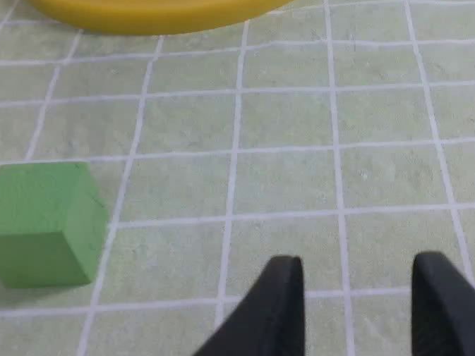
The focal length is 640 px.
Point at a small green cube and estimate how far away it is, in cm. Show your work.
Position in the image: (38, 229)
Edges: (36, 163), (41, 286)
Size in the image = √((41 - 36)² + (286 - 163)²) = 123 px
True size ≈ 4.8 cm
Distance = focal length · true size / size in the image = 640 · 4.8 / 123 = 25.0 cm
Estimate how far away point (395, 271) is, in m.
0.253
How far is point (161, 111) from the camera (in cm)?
32.6
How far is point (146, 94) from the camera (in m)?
0.335
